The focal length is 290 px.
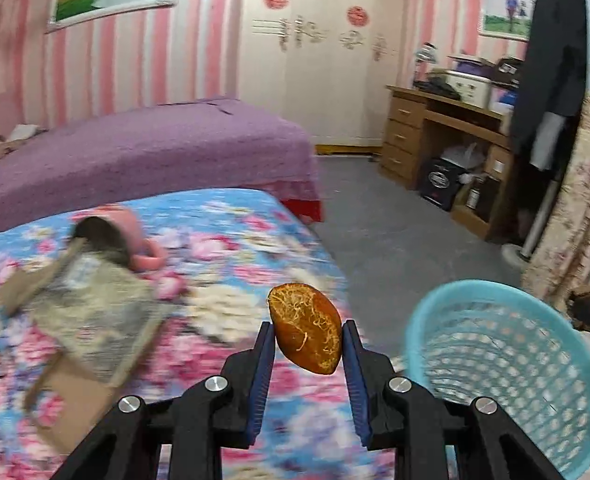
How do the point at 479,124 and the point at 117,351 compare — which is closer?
the point at 117,351

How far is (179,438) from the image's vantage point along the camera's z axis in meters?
0.051

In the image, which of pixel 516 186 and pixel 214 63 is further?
pixel 214 63

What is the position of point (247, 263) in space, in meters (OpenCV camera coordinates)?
(-0.047, 0.023, 0.285)

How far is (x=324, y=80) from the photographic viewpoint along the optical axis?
7.363ft

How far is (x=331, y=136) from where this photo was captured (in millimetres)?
2545

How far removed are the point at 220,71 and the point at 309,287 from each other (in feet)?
9.583

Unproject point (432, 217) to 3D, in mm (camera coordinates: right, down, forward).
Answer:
(838, -148, 1636)

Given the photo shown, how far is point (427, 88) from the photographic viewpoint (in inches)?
67.50

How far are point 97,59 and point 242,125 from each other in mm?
2233

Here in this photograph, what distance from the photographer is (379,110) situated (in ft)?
8.397

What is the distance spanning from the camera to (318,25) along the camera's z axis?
1953 millimetres

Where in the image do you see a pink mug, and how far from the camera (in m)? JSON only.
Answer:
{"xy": [120, 238], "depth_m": 0.238}

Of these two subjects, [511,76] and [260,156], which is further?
[511,76]

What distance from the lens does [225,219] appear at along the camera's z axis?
353mm

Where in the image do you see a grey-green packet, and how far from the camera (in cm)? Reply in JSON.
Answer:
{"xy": [96, 322], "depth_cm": 18.9}

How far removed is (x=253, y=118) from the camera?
1.150 m

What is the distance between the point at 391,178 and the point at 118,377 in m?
2.263

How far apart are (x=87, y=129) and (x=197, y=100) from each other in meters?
1.327

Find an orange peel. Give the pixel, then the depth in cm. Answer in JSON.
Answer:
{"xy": [306, 331], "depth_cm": 10.6}
